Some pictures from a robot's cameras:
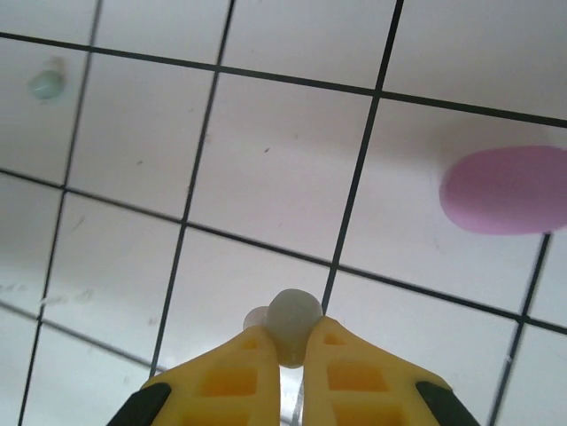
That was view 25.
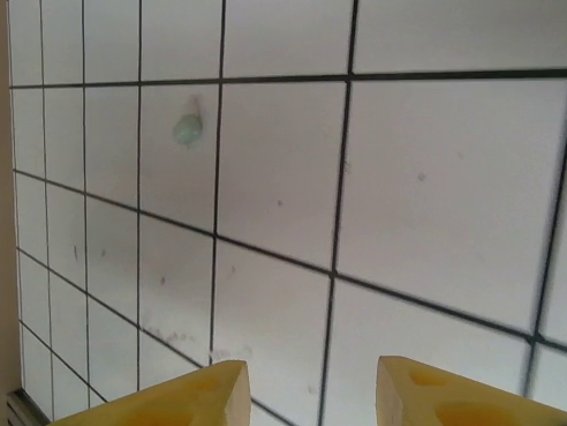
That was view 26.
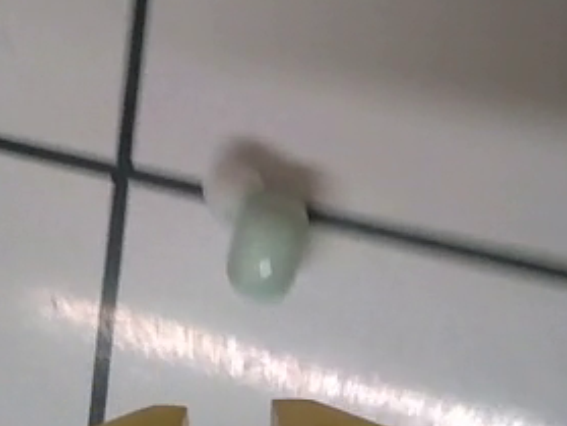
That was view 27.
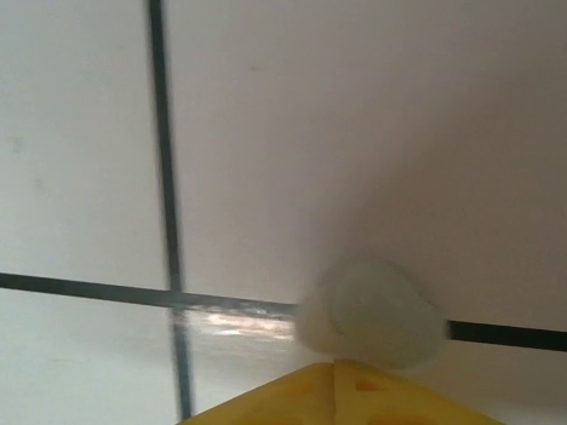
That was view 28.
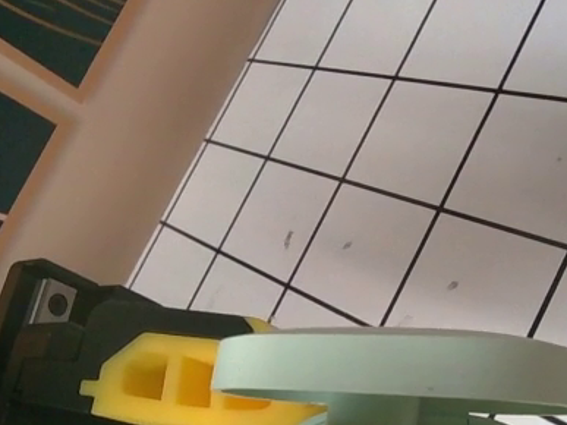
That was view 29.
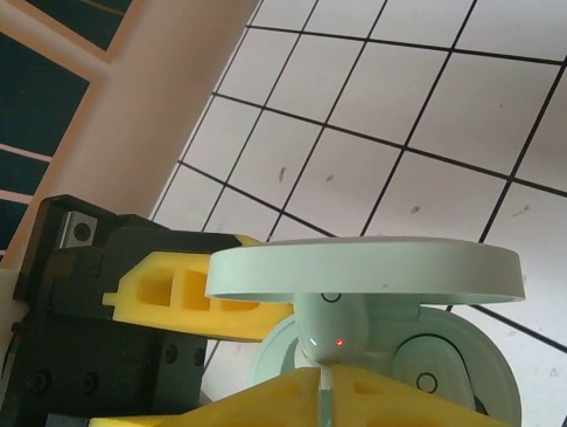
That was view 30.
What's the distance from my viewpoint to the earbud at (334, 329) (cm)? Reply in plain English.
The camera is 9.2 cm from the earbud at (334, 329).
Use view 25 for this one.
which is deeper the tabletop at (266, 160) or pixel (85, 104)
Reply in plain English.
It would be pixel (85, 104).
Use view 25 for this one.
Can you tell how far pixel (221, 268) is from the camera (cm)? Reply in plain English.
About 22.0 cm.
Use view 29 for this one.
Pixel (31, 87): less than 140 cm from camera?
yes
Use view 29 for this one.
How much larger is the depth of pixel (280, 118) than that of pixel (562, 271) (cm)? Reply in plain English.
Roughly 23.2 cm farther from the camera.
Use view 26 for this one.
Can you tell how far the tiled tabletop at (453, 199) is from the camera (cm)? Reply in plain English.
That's 19.0 cm.
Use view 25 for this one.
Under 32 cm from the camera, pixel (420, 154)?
yes
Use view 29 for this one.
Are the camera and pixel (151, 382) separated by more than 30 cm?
no
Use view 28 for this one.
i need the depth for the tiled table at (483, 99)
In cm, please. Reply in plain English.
Around 7.7 cm.
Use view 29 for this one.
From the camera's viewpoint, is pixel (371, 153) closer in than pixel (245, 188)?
yes
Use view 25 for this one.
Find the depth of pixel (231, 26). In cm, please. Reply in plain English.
Roughly 21.6 cm.
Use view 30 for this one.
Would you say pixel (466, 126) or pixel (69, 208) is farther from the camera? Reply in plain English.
Pixel (466, 126) lies farther out.
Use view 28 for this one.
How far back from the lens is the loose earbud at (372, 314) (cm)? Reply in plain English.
9.2 cm, roughly.
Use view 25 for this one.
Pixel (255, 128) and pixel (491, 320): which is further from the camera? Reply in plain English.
Pixel (255, 128) is deeper.
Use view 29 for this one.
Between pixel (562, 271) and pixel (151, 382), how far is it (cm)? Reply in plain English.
Best guess: 29.6 cm.
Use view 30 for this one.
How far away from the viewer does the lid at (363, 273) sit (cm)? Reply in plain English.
Close to 7.5 cm.
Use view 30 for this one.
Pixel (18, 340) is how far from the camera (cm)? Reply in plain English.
It's roughly 13.4 cm from the lens.
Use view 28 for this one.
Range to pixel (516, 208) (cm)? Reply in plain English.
Estimated at 8.0 cm.
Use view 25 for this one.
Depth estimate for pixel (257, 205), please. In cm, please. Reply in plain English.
Its depth is about 21.3 cm.
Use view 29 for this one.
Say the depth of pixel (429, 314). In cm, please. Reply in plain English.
38.8 cm.
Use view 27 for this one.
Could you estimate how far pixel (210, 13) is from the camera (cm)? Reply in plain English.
That's 15.7 cm.
